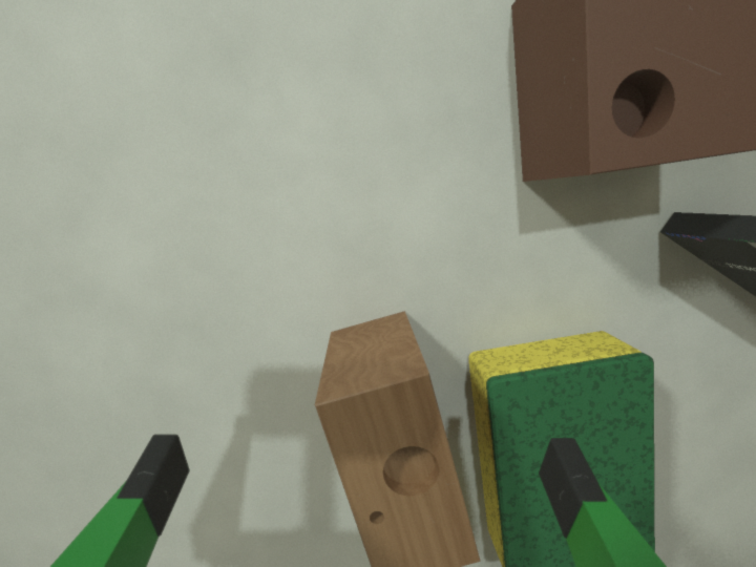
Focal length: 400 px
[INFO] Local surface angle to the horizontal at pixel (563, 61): 90°
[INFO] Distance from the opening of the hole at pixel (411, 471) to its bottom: 0.6 cm
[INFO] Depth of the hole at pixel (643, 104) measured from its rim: 1.4 cm
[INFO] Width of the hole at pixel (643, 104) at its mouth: 2.1 cm
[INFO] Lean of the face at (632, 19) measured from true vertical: 90°
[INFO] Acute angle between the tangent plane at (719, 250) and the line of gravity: 0°
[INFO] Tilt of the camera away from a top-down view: 12°
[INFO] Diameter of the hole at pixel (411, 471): 2.0 cm
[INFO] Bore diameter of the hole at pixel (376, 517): 0.5 cm
